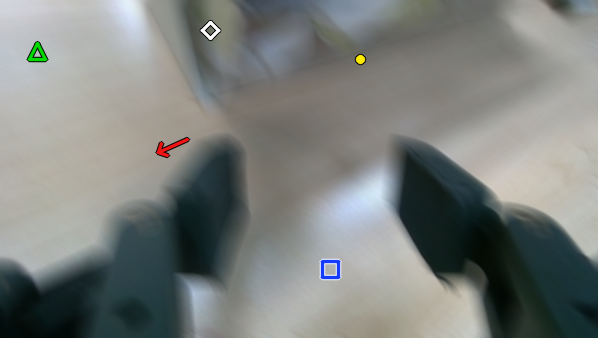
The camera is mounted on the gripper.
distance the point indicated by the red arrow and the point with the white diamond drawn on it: Approximately 0.060 meters.
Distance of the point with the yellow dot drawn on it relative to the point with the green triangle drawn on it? Approximately 0.182 meters.
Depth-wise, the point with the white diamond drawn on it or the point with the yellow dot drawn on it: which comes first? The point with the white diamond drawn on it.
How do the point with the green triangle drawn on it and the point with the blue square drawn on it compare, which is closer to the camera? The point with the blue square drawn on it.
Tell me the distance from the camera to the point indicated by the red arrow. Approximately 0.143 meters.
